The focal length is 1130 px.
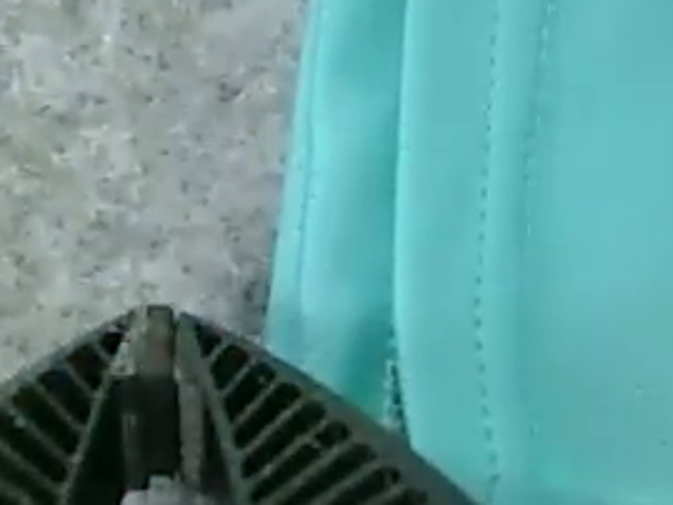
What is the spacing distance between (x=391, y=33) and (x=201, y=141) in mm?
26

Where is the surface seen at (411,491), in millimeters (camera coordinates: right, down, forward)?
(6, 20, 98)

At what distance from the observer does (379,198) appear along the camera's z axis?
12.7 cm

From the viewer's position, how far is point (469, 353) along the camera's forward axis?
12.6 centimetres

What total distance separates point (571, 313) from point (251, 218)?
3.8 cm

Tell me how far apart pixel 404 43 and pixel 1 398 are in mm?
57

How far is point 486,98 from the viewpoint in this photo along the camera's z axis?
0.125m

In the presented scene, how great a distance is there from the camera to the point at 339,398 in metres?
0.109

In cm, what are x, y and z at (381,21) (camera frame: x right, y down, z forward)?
(0.5, -2.6, 12.7)

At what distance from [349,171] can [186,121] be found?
0.072 ft

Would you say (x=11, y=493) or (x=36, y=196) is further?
(x=36, y=196)

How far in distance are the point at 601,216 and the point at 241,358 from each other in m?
0.042

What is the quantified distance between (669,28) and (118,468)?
0.075 meters

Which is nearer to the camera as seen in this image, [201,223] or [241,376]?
[241,376]

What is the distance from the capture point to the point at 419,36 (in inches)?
4.87

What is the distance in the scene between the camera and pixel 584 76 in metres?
0.126

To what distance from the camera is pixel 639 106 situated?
0.127 meters

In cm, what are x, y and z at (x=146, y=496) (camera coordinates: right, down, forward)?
(-2.2, 2.9, 13.6)

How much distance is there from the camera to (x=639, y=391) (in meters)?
0.129

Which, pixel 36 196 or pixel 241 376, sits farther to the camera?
pixel 36 196

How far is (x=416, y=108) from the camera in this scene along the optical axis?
0.124m
